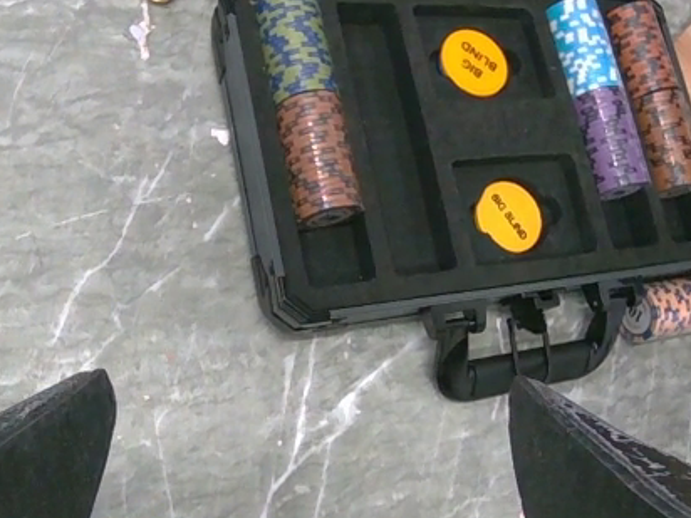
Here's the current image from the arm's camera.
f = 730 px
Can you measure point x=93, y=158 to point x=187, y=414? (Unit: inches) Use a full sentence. Measured point to point, point x=93, y=158 and point x=187, y=414 are 6.2 in apart.
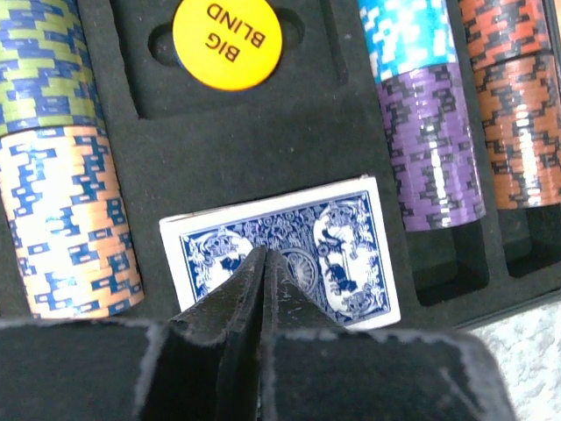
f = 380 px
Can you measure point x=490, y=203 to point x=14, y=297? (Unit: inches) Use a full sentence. Measured point to point, point x=490, y=203 and point x=14, y=297 are 8.2 in apart.
